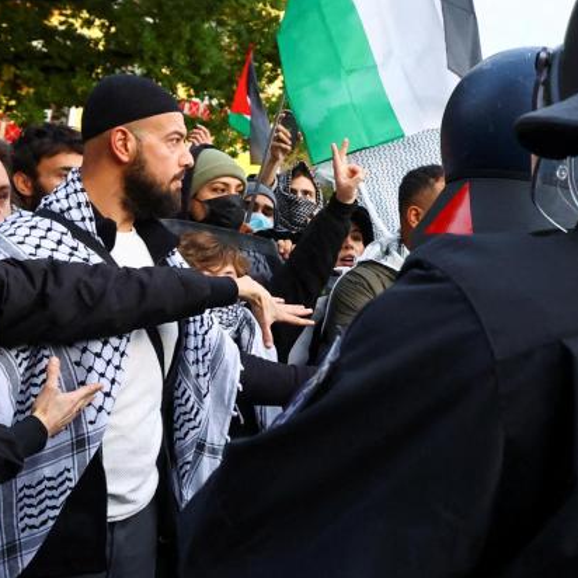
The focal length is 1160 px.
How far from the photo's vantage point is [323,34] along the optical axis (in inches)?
200

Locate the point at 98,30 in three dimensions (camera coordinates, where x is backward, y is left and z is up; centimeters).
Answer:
(-1356, 220, 300)

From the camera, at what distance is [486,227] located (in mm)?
2632

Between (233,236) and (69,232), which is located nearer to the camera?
(69,232)

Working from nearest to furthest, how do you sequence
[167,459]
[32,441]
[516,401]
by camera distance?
[516,401]
[32,441]
[167,459]

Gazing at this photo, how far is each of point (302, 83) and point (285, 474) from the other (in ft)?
12.8

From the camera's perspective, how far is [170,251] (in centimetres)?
359

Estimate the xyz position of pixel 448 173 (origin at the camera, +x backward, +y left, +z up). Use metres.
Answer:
(-2.89, -0.40, 0.29)

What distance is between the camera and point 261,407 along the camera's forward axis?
402 cm

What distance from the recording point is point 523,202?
270cm

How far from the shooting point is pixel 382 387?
4.19 feet

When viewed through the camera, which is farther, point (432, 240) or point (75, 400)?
point (75, 400)

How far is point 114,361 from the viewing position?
3.08 metres

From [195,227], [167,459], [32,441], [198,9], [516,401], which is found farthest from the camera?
[198,9]

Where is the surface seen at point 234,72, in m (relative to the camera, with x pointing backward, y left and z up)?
(-14.23, 0.66, 2.65)

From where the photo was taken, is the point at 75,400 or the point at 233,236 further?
the point at 233,236

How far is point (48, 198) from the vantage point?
10.9 ft

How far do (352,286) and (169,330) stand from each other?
103cm

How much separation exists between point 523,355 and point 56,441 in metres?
1.93

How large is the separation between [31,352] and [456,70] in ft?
8.48

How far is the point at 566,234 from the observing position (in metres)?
1.39

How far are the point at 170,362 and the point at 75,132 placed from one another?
198 cm

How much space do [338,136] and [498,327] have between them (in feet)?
12.3
